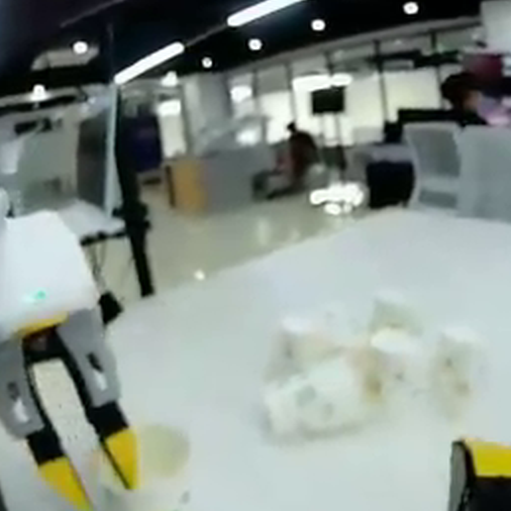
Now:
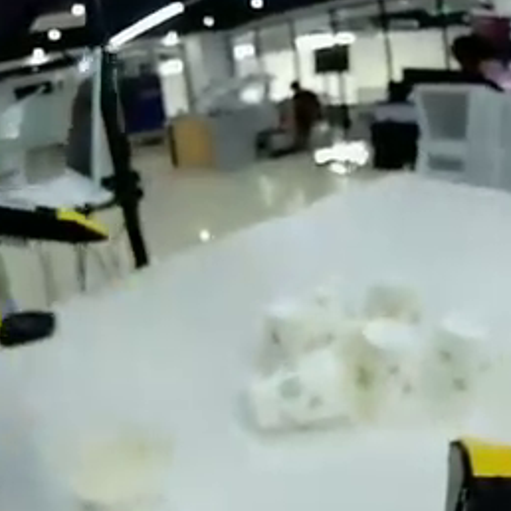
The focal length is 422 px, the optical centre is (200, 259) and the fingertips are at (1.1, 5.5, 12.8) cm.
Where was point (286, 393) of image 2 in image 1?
[300, 400]
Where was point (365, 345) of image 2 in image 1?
[373, 354]
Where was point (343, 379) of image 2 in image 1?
[353, 386]
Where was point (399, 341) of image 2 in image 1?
[404, 350]
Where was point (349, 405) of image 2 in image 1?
[359, 410]
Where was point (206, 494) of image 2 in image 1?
[227, 494]
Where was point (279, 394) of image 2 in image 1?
[294, 402]
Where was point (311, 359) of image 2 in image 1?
[323, 369]
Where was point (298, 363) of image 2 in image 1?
[310, 373]
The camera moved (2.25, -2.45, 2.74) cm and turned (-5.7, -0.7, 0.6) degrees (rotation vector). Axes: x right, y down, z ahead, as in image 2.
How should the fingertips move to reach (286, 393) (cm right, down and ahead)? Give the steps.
Same point in image 1: (300, 400)
Lens distortion: noticeable, but triangulation still works here
Without the rotation = (300, 400) rotated by (5.7, 0.7, -0.6) degrees = (304, 354)
Parallax in y = 354 - 393 = -39 px
Pixels from centre = 354 - 259 = 95 px
Depth = (focal length * move down - pixels from centre * move ahead) / parallax = (422 * (-2.45) - 95 * 2.74) / (-39) = (-1033.9 - 260.3) / (-39) = -1294.2 / (-39) = 33.2 cm
Right of the camera: about 7.1 cm
Down from the camera: about 11.0 cm
Offset = (right, down, depth) - fingertips = (7.1, 11.0, 33.2) - (1.1, 5.5, 12.8) = (6.0, 5.5, 20.4) cm
If I closed now, would that point be between the fingertips? no
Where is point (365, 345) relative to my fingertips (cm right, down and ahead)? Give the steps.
Same point in image 1: (373, 354)
Lens distortion: noticeable, but triangulation still works here
Without the rotation = (373, 354) rotated by (5.7, 0.7, -0.6) degrees = (377, 309)
Parallax in y = 309 - 345 = -36 px
Pixels from centre = 309 - 259 = 50 px
Depth = (focal length * move down - pixels from centre * move ahead) / parallax = (422 * (-2.45) - 50 * 2.74) / (-36) = (-1033.9 - 137) / (-36) = -1170.9 / (-36) = 32.5 cm
Right of the camera: about 13.6 cm
Down from the camera: about 7.1 cm
Offset = (right, down, depth) - fingertips = (13.6, 7.1, 32.5) - (1.1, 5.5, 12.8) = (12.5, 1.6, 19.7) cm
If I closed now, would that point be between the fingertips? no
